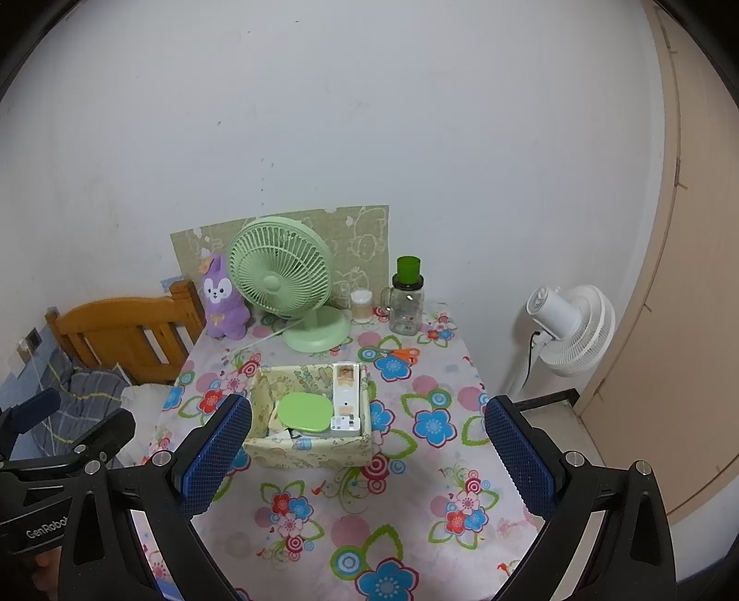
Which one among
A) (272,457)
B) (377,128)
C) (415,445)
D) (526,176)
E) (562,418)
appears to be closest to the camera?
(272,457)

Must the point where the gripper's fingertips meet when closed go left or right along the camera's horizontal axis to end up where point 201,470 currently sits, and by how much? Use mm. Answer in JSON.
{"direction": "left", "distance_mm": 53}

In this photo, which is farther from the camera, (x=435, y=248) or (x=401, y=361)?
(x=435, y=248)

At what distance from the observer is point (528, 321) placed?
89.1 cm

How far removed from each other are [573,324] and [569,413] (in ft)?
2.940

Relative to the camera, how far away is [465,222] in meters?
0.680

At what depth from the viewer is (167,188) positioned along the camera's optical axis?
1.790ft

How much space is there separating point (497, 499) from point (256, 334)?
0.668m

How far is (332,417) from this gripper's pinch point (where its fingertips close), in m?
0.333

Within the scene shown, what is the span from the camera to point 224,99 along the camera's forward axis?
44.5 centimetres

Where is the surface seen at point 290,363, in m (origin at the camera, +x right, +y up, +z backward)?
(-0.175, -0.107, -0.626)

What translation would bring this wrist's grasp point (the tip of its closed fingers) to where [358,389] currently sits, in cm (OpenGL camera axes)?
(-1.6, -8.5, -33.4)

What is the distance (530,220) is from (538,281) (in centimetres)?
22.1

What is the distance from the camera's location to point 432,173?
1.977 feet

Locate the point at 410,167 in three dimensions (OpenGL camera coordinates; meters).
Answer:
(0.101, 0.348, -0.593)

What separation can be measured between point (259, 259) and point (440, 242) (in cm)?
45.9

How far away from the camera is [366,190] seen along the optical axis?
0.622 m

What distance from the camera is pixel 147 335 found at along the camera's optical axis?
0.789 metres

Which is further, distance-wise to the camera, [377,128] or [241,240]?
[377,128]

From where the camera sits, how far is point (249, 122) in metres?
0.492

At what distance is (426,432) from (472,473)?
114 mm

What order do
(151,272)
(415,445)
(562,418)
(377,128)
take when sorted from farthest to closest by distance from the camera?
(562,418), (151,272), (377,128), (415,445)

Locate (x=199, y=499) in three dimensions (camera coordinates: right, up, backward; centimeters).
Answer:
(-5.2, -5.7, -6.3)

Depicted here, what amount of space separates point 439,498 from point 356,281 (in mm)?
562

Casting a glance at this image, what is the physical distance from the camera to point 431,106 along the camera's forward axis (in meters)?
0.502

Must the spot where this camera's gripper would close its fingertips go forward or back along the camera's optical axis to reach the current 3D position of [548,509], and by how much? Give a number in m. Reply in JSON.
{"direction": "back", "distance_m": 0.075}

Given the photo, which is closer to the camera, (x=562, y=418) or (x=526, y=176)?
(x=526, y=176)
